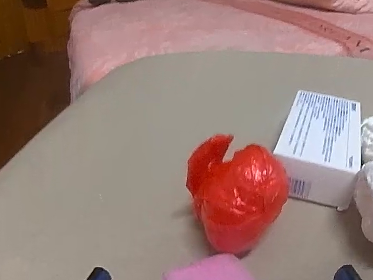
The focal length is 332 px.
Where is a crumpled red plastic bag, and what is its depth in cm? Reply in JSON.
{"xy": [236, 193], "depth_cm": 15.1}
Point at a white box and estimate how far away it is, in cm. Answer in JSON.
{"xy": [322, 147], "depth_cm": 20.4}
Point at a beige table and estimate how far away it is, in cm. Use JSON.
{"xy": [126, 115], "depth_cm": 31.9}
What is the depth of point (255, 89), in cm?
34.5
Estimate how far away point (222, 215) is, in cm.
14.9
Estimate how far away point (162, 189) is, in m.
0.23
